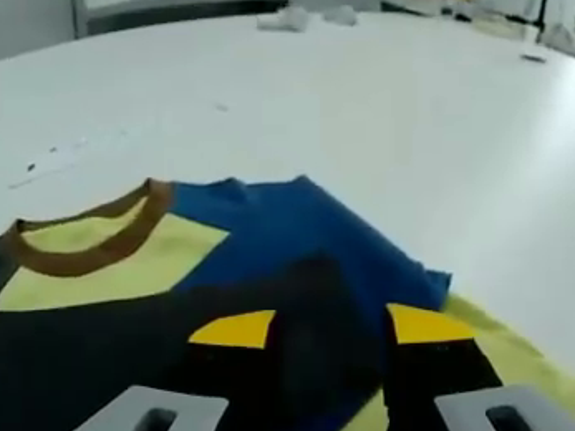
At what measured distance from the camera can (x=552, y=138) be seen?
382mm

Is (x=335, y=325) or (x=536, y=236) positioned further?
(x=536, y=236)

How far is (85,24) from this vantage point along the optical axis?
55.59 inches

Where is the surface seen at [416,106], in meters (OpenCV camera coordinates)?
(0.170, -0.140, 0.426)

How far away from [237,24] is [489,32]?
1068 mm

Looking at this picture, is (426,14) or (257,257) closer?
(257,257)

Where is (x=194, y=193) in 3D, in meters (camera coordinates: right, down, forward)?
(-0.070, -0.015, 0.260)

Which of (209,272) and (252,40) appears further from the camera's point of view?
(252,40)

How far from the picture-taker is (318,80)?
48.3 centimetres

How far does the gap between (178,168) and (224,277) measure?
132mm

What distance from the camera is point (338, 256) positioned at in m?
0.213

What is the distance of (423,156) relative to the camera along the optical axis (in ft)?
1.068

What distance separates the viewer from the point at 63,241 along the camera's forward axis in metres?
0.205

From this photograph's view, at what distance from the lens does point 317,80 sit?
483mm

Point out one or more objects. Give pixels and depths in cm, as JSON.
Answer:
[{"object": "white table", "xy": [459, 135], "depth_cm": 36.8}, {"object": "garment", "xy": [294, 234], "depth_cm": 22.9}, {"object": "brown collar", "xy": [95, 234], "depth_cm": 21.5}]

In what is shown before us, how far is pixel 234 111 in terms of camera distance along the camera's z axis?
38.4 cm

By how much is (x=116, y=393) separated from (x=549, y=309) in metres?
0.254

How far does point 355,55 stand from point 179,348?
1.986ft
